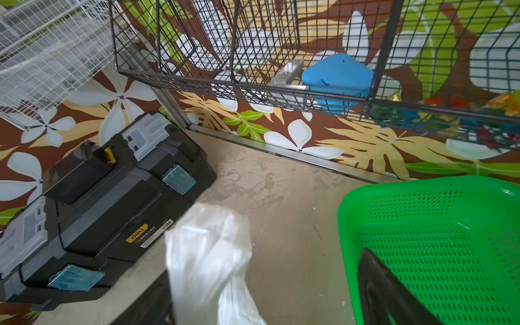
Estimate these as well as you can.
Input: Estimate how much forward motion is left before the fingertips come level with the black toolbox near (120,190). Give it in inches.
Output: approximately 9.1 inches
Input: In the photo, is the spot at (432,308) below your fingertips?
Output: yes
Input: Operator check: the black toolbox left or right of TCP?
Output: left
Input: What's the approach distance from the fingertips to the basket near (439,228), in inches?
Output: approximately 7.4 inches
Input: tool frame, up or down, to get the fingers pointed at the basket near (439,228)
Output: down
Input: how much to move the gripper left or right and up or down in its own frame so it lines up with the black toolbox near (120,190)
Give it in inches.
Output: 10.8 inches to the left, then 4.6 inches down
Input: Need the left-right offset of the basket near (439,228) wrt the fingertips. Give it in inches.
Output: 13.0 inches to the right
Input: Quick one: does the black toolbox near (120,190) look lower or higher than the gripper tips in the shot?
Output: higher
